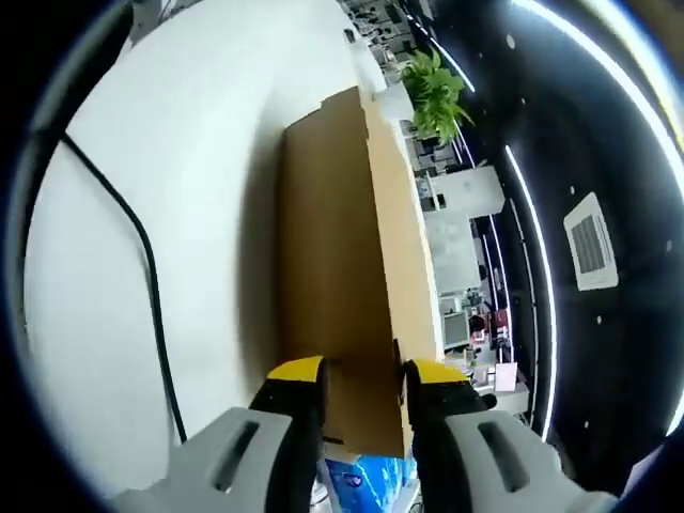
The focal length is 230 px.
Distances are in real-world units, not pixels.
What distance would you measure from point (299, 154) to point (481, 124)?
5020 millimetres

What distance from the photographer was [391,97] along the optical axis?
0.623 meters

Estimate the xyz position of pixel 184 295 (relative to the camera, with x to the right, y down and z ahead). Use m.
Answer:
(-0.097, 0.020, 0.097)

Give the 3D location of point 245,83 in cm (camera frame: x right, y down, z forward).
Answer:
(-10.5, -16.5, 14.2)

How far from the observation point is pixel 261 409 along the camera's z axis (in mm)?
61

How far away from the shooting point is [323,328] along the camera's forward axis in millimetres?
128

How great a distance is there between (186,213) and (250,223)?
0.179ft

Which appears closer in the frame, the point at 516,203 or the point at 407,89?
the point at 407,89

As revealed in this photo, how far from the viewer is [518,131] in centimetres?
236.2

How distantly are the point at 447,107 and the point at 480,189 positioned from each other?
158.36 inches

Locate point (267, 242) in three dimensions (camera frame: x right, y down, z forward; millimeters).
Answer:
(-71, -14, 168)

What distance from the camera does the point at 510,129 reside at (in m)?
2.580

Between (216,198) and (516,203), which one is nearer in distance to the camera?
(216,198)

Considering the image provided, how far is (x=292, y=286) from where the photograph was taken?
15.0 cm

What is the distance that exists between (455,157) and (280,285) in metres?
4.953

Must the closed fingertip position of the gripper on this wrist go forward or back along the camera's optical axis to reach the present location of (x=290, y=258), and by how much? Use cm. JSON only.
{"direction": "forward", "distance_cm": 2.9}

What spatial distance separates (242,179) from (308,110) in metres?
0.168

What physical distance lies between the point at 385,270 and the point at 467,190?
182.70 inches

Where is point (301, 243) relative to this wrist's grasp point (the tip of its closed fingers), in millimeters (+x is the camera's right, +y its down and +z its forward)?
(-49, -67, 24)

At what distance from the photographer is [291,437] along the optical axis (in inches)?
1.98

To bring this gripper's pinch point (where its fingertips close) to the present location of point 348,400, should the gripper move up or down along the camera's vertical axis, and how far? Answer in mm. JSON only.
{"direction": "down", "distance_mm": 24}

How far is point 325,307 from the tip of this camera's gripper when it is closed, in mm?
41

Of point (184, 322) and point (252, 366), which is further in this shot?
point (252, 366)

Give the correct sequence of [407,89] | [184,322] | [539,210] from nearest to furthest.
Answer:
[184,322] < [407,89] < [539,210]

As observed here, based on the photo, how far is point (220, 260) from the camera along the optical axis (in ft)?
0.411

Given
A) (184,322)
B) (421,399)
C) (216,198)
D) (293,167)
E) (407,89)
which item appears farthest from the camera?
(407,89)

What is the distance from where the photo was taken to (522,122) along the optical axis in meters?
2.153
